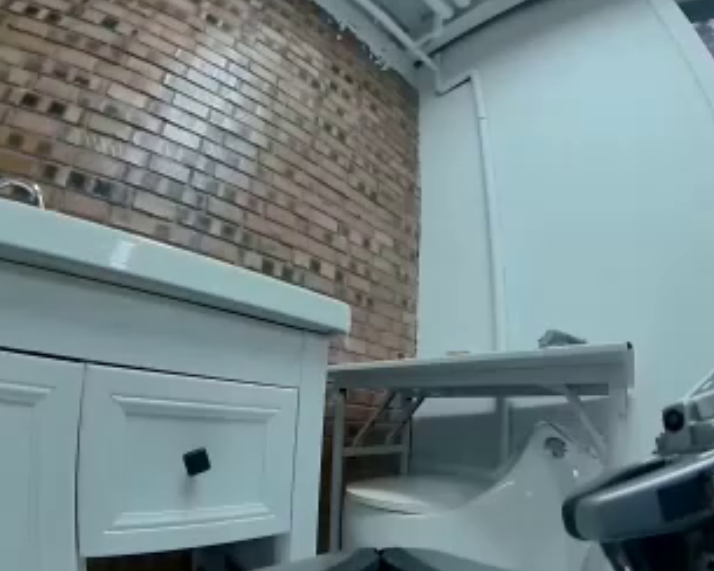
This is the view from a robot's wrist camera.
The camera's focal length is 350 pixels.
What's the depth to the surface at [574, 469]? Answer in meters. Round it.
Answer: The camera is 0.57 meters from the surface at [574, 469].
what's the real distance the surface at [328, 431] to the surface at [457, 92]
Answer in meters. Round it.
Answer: Straight line: 1.74 meters.
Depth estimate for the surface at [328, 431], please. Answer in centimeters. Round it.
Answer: Roughly 98 centimeters.
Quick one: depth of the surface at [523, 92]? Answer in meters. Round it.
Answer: About 1.49 meters from the camera.
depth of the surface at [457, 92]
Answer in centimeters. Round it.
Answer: Depth: 176 centimeters.
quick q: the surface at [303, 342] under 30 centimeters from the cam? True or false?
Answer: False
